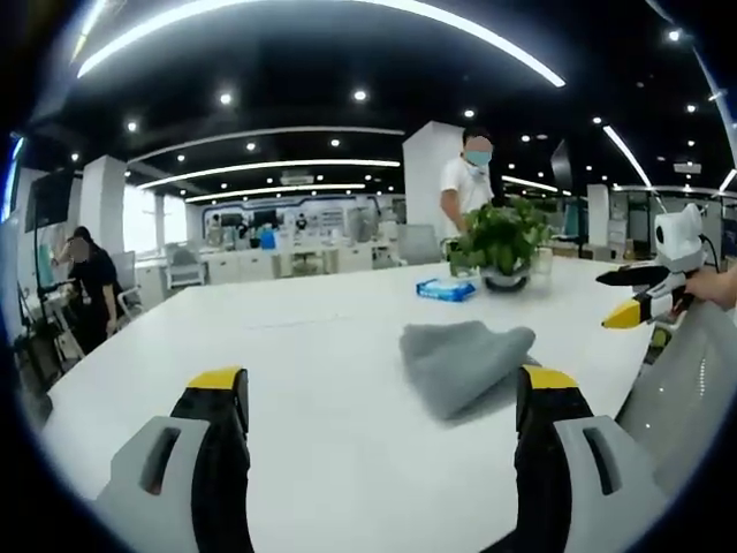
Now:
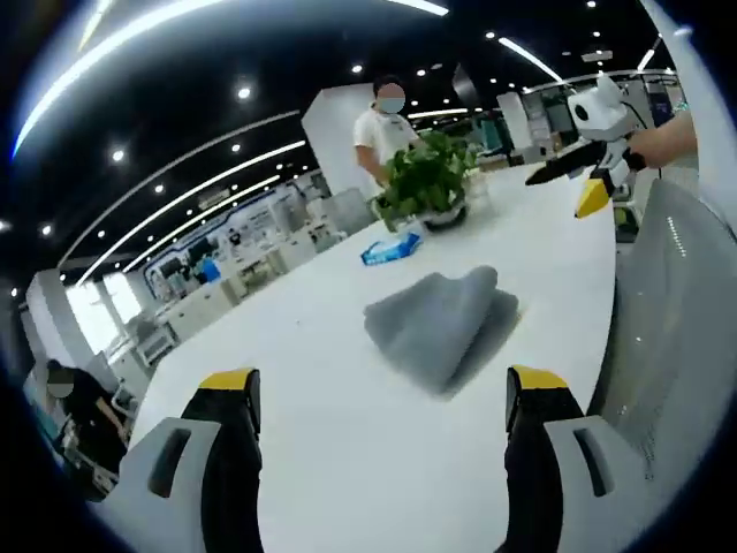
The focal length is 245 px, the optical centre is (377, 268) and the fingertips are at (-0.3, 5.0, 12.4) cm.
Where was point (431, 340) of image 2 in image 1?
[454, 373]
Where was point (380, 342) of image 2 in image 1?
[408, 360]
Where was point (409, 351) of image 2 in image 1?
[431, 377]
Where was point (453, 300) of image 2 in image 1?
[486, 347]
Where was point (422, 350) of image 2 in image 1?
[443, 379]
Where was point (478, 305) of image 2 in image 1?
[508, 358]
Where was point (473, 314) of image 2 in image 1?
[501, 364]
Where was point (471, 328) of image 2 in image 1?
[496, 374]
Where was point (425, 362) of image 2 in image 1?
[443, 390]
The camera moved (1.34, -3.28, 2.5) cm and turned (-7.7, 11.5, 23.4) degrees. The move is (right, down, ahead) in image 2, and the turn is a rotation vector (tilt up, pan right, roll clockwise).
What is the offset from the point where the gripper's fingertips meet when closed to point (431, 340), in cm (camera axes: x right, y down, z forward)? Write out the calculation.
In image 1: (454, 373)
Lens distortion: too large to triangulate
Depth: about 29.6 cm
Right of the camera: about 6.8 cm
Down from the camera: about 9.1 cm
Offset = (right, down, depth) - fingertips = (6.8, 9.1, 29.6) - (-0.3, 5.0, 12.4) = (7.1, 4.1, 17.2) cm
If I closed now, would that point be between the fingertips? no
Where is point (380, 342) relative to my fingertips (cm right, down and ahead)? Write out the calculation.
In image 1: (408, 360)
Lens distortion: small
With the camera's turn undone = (408, 360) rotated by (7.7, -11.5, -23.4) degrees = (385, 315)
Shift in y = 315 - 342 = -27 px
Pixels from centre = 315 - 268 = 47 px
Depth = (focal length * move down - pixels from centre * move ahead) / shift = (245 * (-3.28) - 47 * 2.5) / (-27) = (-803.6 - 117.5) / (-27) = -921.1 / (-27) = 34.1 cm
Right of the camera: about 0.4 cm
Down from the camera: about 10.7 cm
Offset = (right, down, depth) - fingertips = (0.4, 10.7, 34.1) - (-0.3, 5.0, 12.4) = (0.7, 5.7, 21.7) cm
If I closed now, would that point be between the fingertips? no
